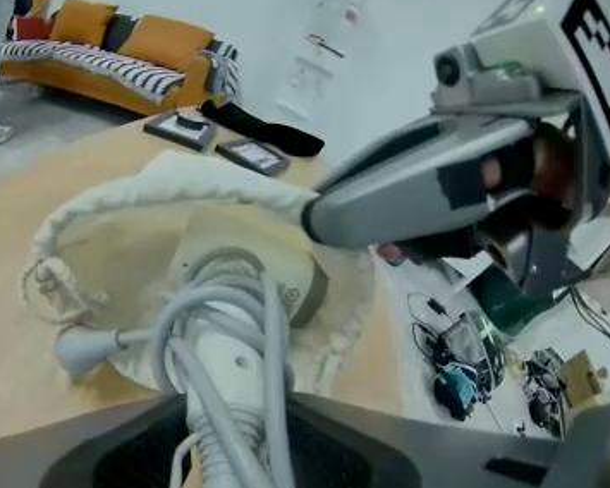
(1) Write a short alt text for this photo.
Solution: A wrist camera view of a pale device with its grey cable wound around it, over a cloth bag on a wooden table, with a sofa in the background.
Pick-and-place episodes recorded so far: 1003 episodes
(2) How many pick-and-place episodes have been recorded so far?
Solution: 1003 episodes
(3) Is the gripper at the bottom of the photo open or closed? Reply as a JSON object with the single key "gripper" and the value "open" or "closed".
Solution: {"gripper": "closed"}
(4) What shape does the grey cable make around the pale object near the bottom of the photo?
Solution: The cable is wound into rounded loops.
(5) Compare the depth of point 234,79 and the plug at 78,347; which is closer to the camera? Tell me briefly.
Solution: the plug at 78,347
